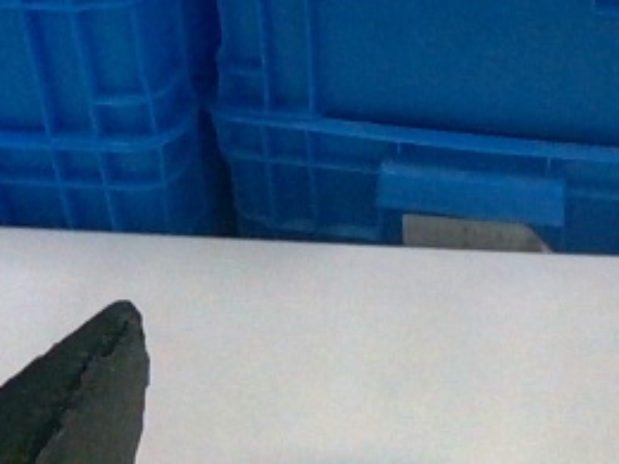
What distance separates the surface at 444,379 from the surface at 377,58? About 174 mm.
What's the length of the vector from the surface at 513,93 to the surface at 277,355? About 183 mm.
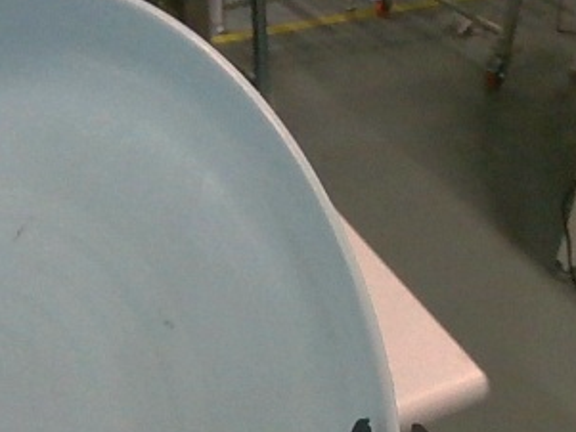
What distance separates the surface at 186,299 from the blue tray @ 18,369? About 36 mm.
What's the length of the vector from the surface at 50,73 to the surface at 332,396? About 85 mm.
